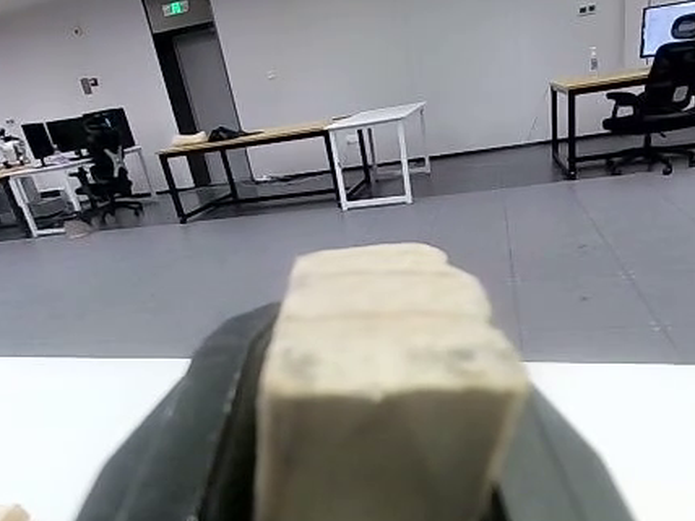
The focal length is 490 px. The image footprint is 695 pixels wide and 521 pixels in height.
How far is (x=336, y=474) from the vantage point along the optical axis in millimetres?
60

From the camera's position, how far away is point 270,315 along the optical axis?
84 mm

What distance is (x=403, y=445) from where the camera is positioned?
5.9cm

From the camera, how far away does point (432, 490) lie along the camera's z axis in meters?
0.06

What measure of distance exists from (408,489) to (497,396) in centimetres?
1.6

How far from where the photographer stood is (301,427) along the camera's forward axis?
0.193 ft

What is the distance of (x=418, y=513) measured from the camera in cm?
6.1

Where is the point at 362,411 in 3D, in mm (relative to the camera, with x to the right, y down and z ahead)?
(2, 18, 58)

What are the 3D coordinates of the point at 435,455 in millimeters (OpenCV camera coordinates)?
(11, 23, 59)

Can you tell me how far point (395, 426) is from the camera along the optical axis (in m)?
0.06

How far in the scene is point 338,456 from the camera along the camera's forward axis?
0.195 ft

